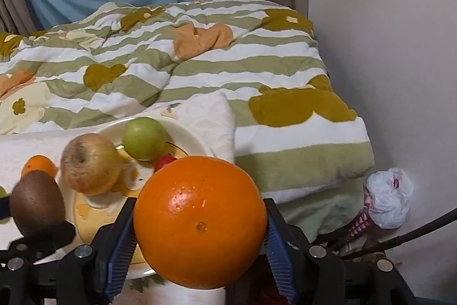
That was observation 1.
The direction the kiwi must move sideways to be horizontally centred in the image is right.
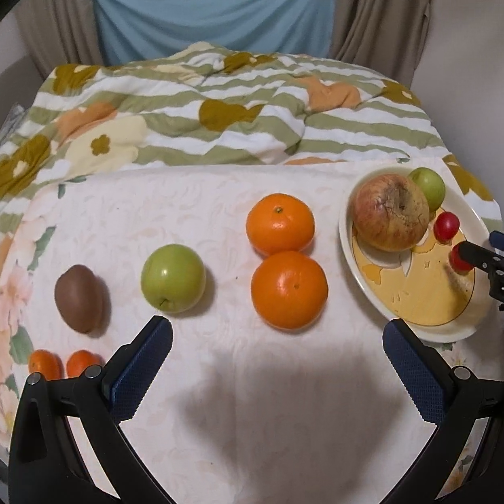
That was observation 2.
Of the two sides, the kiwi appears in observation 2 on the left.
